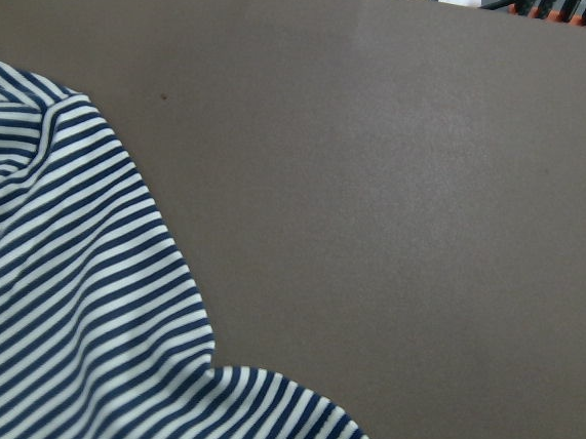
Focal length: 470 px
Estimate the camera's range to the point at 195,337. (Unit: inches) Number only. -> 7.0
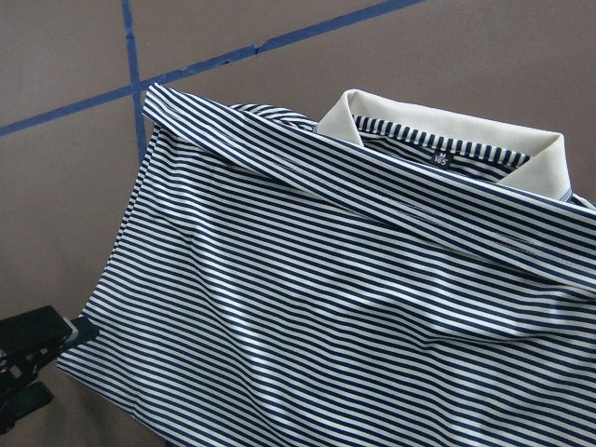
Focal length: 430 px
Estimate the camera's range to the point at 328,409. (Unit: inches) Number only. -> 12.6
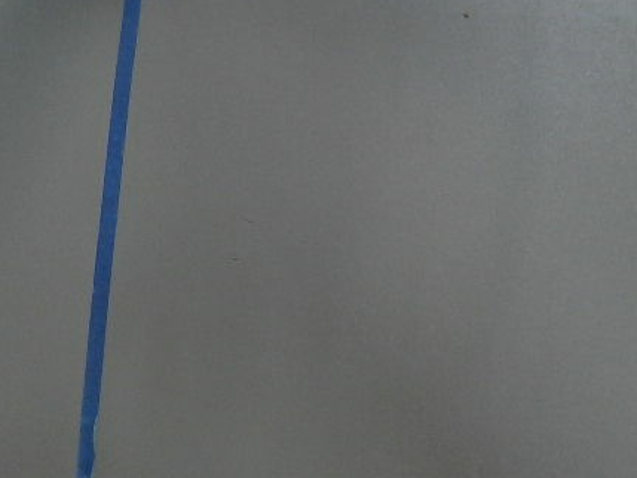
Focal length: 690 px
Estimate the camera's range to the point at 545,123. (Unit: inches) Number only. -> 13.6
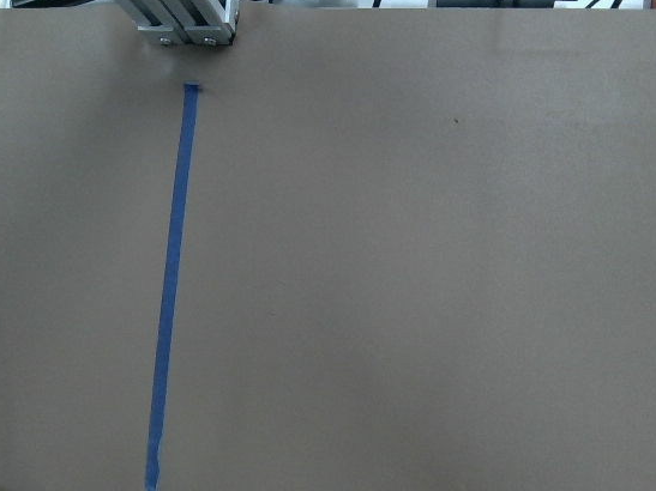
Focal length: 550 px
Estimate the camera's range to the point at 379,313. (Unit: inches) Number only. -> 14.2
